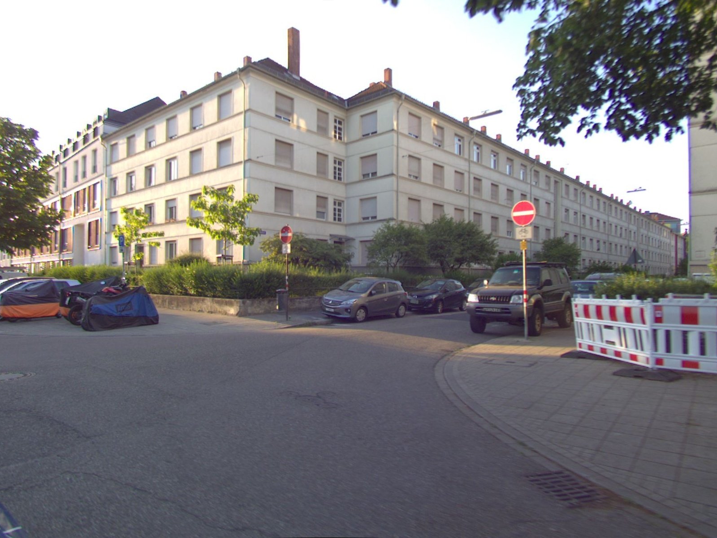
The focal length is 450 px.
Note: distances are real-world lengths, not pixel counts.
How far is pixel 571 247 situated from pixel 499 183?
30.8 ft

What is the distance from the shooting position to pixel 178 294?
1858 centimetres

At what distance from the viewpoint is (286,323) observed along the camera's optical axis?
14516mm

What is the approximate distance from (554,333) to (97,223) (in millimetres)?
42850

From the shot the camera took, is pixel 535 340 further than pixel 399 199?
No

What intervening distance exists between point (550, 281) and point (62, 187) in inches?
2141

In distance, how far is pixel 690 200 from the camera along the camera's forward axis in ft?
70.0

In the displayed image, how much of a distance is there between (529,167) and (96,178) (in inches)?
1741

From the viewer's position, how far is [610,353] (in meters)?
8.08

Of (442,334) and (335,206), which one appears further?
(335,206)

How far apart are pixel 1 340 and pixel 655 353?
13762 mm

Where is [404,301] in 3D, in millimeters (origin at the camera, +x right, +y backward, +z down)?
(1774, -17554, 1208)

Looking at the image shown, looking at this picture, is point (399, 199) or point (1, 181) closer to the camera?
point (1, 181)

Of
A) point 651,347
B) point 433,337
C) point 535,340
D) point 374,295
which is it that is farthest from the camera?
point 374,295

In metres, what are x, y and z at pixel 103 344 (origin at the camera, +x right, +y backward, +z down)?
(-5.68, -9.63, 1.64)

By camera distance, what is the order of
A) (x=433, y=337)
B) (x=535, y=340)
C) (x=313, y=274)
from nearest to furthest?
(x=535, y=340)
(x=433, y=337)
(x=313, y=274)

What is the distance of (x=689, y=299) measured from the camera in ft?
21.3

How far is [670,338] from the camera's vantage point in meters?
6.63

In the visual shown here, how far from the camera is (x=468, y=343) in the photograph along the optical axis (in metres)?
10.8

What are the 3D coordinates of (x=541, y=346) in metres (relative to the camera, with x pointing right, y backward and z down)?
(3.87, -9.77, 1.60)

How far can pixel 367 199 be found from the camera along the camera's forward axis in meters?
32.6

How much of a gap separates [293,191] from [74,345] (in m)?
21.4

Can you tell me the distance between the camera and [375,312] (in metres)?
16.4
